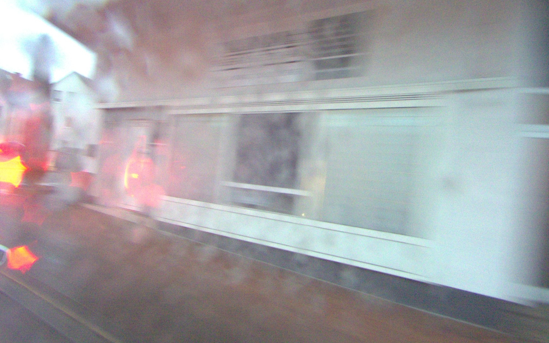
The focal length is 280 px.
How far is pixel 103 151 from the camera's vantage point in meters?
7.20

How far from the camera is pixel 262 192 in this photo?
487 centimetres

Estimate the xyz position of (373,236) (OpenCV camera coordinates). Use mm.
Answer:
(1327, 751, 3836)

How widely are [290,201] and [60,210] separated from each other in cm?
568

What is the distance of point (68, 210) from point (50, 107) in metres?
3.81

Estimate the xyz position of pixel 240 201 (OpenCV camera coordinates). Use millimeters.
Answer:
(-632, 389, 4994)

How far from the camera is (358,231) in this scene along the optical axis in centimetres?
395

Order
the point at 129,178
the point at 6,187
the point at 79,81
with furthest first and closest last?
the point at 79,81
the point at 6,187
the point at 129,178

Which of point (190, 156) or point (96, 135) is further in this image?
point (96, 135)

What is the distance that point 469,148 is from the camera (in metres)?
3.48

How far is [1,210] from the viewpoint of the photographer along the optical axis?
604cm

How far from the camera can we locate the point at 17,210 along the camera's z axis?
620cm

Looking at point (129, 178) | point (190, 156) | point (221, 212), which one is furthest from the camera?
point (129, 178)

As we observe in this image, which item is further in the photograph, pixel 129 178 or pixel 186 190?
pixel 129 178

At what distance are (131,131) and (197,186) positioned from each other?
9.04 ft

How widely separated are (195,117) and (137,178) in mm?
2241

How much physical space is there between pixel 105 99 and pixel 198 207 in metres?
4.44

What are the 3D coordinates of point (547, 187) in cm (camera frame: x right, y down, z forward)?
(312, 9, 324)

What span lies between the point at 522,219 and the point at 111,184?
7821mm

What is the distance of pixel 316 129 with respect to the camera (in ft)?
14.4

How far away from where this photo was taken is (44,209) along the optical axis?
647 cm

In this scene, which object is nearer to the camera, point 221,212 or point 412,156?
point 412,156

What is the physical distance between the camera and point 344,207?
161 inches
